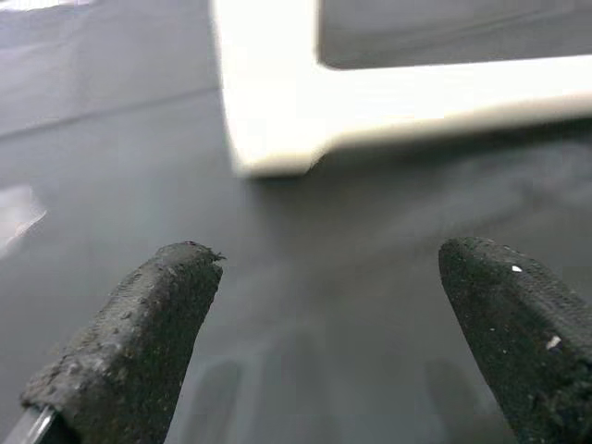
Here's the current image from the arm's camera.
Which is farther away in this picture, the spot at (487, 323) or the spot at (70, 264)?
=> The spot at (70, 264).
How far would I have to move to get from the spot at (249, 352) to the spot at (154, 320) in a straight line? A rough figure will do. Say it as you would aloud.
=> Ninety-five millimetres.
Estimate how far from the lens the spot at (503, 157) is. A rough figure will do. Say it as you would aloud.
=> Two hundred thirty-seven millimetres.
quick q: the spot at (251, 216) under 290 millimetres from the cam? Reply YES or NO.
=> YES.
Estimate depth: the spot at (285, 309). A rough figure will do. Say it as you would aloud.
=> One hundred sixty-nine millimetres.
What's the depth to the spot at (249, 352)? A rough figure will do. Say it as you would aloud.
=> One hundred fifty-five millimetres.
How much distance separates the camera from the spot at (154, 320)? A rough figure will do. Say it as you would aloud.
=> Sixty-seven millimetres.
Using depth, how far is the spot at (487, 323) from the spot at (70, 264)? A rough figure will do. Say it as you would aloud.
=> One hundred eighty-one millimetres.
